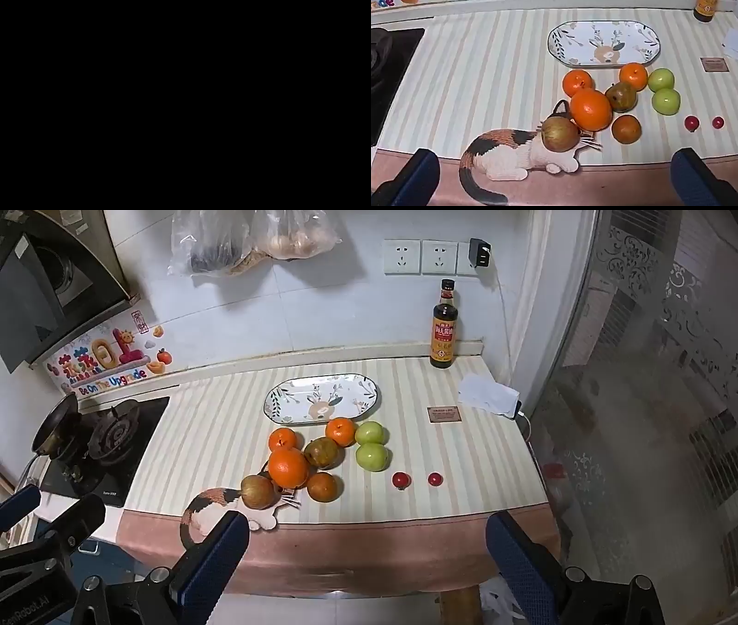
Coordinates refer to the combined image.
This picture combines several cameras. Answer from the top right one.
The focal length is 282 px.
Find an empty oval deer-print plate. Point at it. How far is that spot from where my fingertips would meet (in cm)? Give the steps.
Where the fingertips would meet: at (552, 141), depth ≈ 13.1 cm
Empty oval deer-print plate: at (566, 50), depth ≈ 71.0 cm
Forward = object depth − fingertip depth = 71.0 − 13.1 = 57.9 cm
Right of the fingertips ≈ 3.4 cm
Down from the fingertips ≈ -7.8 cm
Distance = √(forward² + right² + down²) = √(57.9² + 3.4² + (-7.8)²) = 58.5 cm
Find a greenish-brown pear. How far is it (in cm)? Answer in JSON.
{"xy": [621, 97], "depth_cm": 54.9}
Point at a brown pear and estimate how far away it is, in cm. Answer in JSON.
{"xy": [561, 133], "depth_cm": 50.4}
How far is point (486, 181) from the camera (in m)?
0.501
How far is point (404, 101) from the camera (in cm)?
64.1
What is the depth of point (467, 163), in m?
0.528
